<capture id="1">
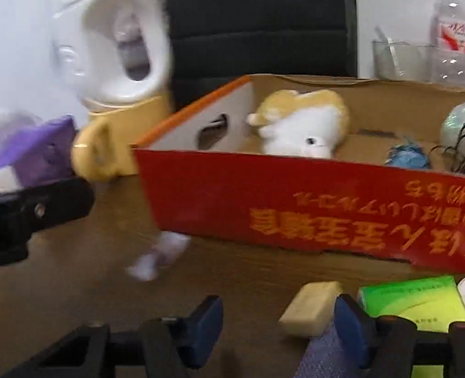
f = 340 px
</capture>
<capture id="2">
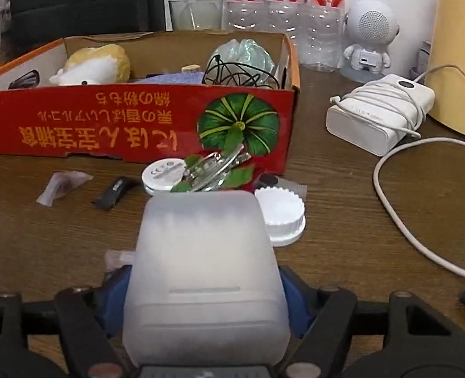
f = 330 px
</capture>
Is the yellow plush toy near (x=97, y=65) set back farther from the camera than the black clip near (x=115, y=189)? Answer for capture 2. yep
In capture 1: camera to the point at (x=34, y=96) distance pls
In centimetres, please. 84.5 centimetres or so.
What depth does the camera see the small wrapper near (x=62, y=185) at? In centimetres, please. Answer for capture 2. Roughly 23.5 centimetres.
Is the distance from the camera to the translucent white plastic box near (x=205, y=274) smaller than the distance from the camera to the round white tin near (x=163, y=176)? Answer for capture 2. yep
